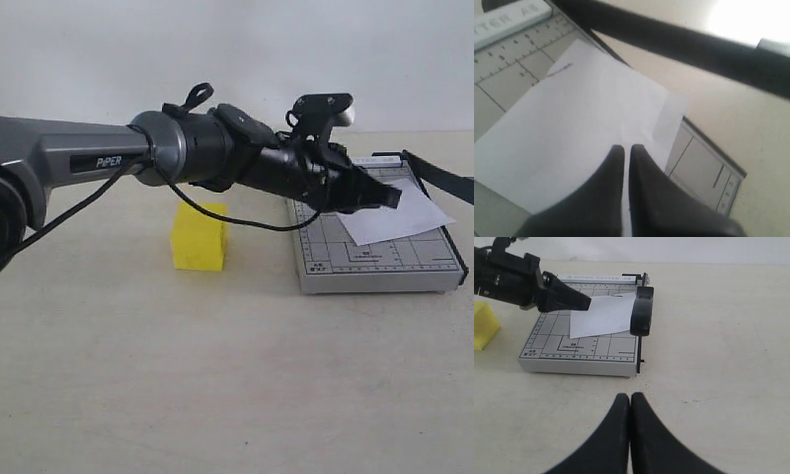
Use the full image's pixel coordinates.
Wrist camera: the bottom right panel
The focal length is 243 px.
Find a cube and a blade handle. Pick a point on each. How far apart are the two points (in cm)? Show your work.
Cube: pixel (483, 325), depth ≈ 41.7 cm
Blade handle: pixel (641, 311), depth ≈ 23.0 cm
Difference across the image ≈ 26.1 cm
Depth difference = 41.7 - 23.0 = 18.7 cm
Straight-line distance = √(difference across the image² + depth difference²) = √(26.1² + 18.7²) = 32.1 cm
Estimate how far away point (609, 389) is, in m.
0.365
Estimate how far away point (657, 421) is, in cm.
8.9
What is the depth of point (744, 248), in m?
0.578
